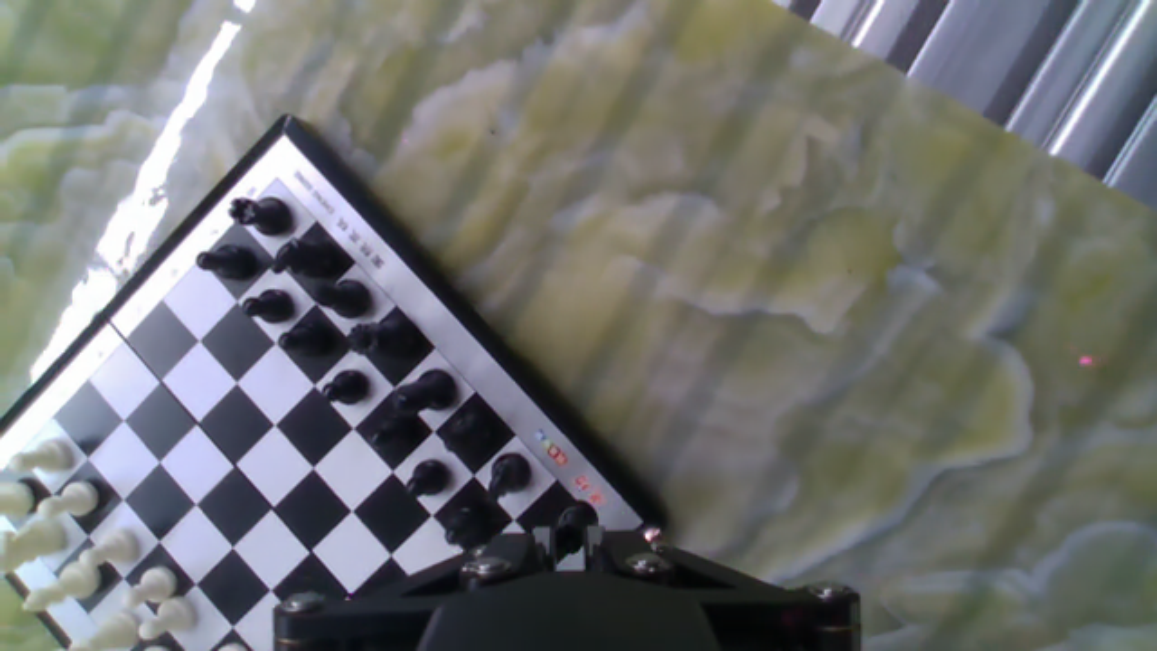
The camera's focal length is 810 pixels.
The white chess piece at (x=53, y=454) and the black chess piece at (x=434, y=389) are 163 millimetres apart.
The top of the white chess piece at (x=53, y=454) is 20 millimetres above the table.
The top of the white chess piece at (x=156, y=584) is 21 millimetres above the table.
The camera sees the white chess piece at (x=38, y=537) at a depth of 324 millimetres.
